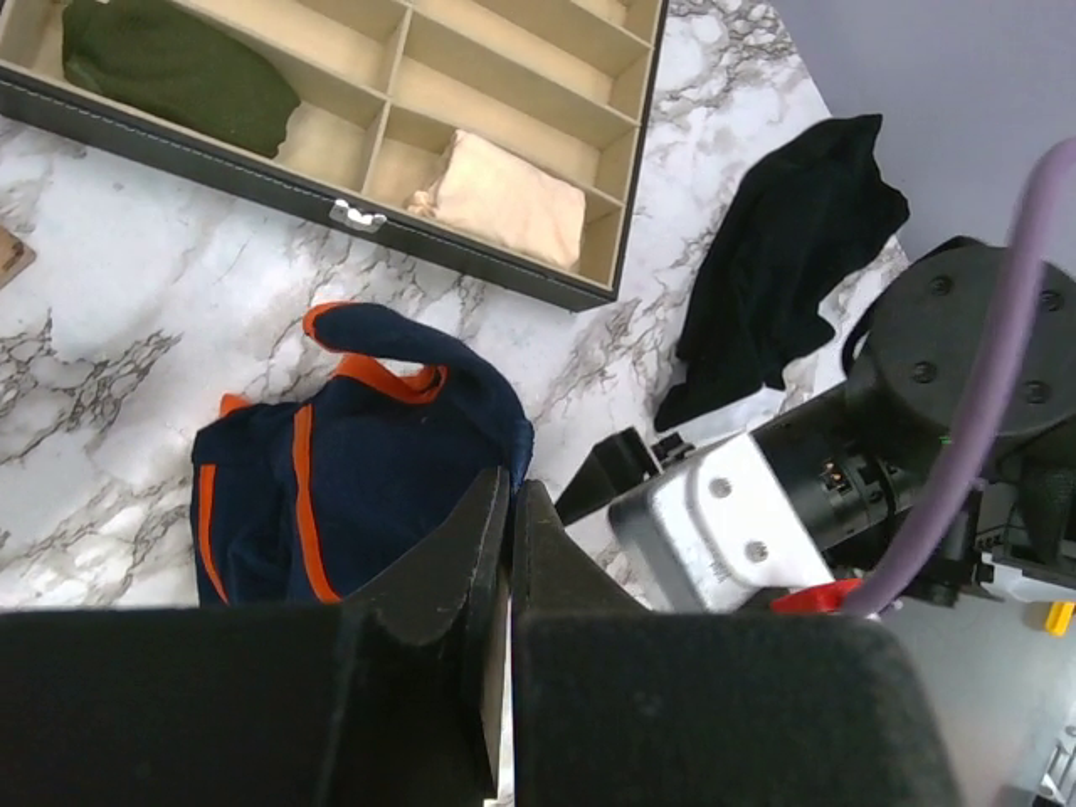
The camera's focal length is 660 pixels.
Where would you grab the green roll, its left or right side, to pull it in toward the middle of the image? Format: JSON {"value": "right"}
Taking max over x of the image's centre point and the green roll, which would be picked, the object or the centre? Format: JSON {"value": "the centre"}
